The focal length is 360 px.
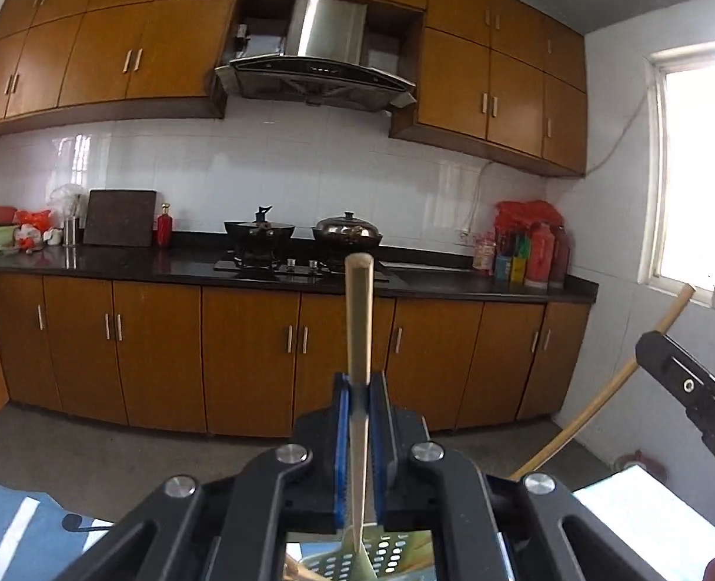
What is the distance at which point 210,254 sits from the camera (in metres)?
1.591

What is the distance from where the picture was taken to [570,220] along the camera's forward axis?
1.883m

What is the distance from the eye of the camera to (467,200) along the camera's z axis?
6.544 feet

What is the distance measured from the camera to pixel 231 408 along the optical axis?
137.8 centimetres

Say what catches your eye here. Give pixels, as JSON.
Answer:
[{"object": "striped tabletop", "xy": [1, 558]}]

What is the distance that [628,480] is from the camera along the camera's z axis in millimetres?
510

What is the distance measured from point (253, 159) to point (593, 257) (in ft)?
6.229

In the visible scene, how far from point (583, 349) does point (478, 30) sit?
179.7cm

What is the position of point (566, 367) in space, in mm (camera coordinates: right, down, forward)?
(1161, 426, 1734)

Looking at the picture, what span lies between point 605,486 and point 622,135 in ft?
5.893

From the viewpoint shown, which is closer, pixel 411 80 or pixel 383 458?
pixel 383 458

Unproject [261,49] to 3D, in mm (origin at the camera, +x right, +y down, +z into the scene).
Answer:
(-504, -1272, 1552)

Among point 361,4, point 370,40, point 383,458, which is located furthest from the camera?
point 370,40

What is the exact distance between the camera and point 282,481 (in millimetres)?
68

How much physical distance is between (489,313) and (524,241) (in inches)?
25.20

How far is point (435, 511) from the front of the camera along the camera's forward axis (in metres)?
0.065

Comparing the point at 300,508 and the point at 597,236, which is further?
the point at 597,236

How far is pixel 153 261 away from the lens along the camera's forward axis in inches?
53.25
